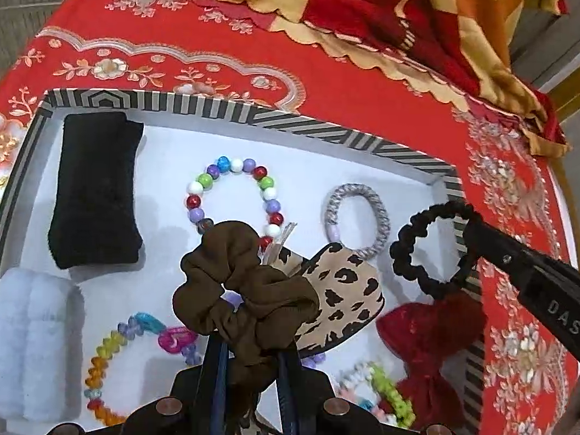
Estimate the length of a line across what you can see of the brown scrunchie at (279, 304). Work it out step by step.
True size ≈ 5.0 cm
Edges: (184, 255), (283, 348)
Size in pixels = √((283 - 184)² + (348 - 255)²) = 136 px
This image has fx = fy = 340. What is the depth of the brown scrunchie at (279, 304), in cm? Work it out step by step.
Distance from the camera = focal length × true size / size in pixels = 340 × 5.0 / 136 = 12.5 cm
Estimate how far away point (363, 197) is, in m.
0.25
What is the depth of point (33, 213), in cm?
19.0
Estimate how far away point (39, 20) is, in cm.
55.0
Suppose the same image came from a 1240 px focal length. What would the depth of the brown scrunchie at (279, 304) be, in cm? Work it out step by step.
Distance from the camera = focal length × true size / size in pixels = 1240 × 5.0 / 136 = 45.6 cm
